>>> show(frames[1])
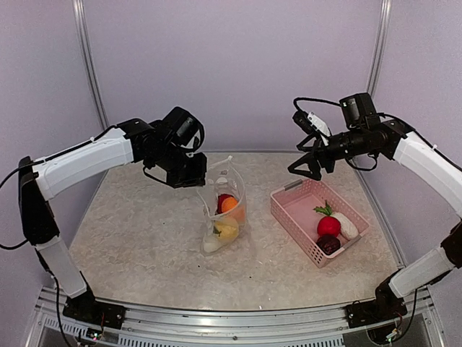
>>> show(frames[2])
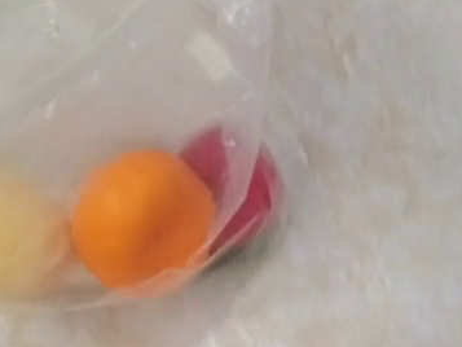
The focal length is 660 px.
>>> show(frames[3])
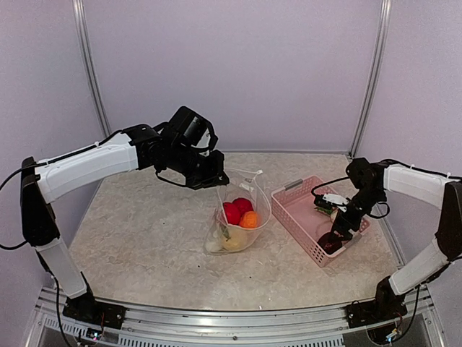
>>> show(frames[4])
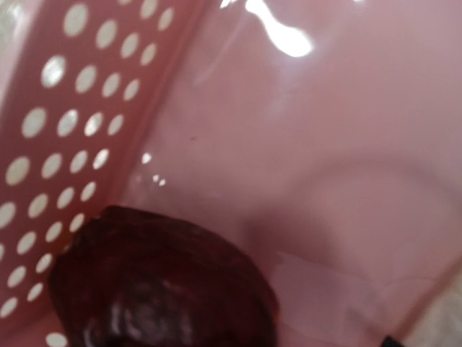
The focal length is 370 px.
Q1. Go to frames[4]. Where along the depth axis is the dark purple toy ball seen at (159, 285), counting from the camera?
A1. 10.0 cm.

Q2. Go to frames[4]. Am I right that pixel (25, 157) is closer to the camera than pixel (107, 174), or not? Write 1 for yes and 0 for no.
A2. 1

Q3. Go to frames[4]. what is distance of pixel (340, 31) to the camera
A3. 13.9 cm.

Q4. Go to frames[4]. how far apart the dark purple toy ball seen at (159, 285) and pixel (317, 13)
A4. 11.8 cm.

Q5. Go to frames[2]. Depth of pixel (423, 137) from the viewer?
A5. 47.7 cm.

